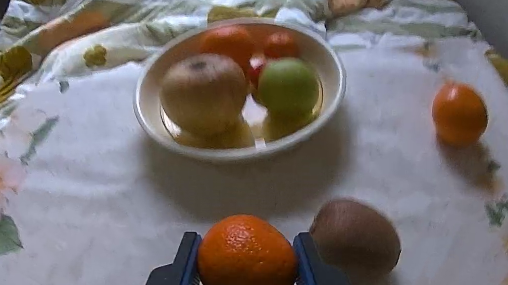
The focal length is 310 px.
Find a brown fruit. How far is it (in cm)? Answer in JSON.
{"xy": [204, 92], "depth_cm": 22.7}
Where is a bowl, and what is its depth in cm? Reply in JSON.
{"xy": [260, 135], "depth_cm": 27.0}
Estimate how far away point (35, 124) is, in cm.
33.2
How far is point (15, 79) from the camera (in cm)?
76.1
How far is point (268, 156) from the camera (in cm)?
26.3
